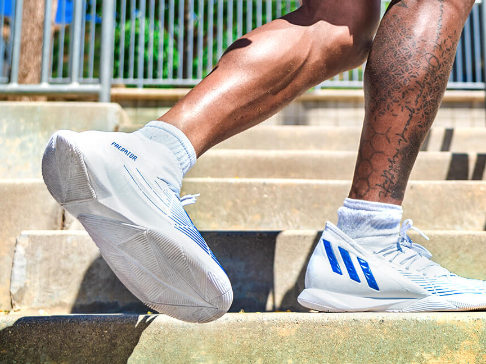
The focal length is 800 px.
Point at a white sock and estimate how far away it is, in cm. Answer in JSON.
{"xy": [369, 219], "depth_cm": 110.6}
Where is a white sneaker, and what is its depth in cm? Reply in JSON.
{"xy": [388, 280], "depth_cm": 108.8}
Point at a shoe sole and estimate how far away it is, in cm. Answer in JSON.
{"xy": [396, 305], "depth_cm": 109.8}
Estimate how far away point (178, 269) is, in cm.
94.3
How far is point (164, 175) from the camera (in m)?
1.021
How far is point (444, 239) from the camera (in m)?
1.363
